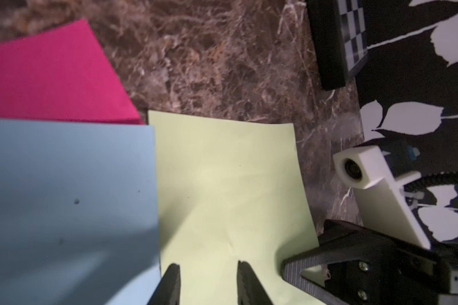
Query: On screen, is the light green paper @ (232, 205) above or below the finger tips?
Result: The light green paper @ (232, 205) appears above the finger tips in the image.
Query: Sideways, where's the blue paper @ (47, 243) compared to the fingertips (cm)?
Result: 6.5 cm to the left or so.
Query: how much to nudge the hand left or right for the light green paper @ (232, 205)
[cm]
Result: I'd say 2.0 cm to the right.
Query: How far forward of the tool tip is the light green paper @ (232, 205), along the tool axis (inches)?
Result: That'd be 2.1 in.
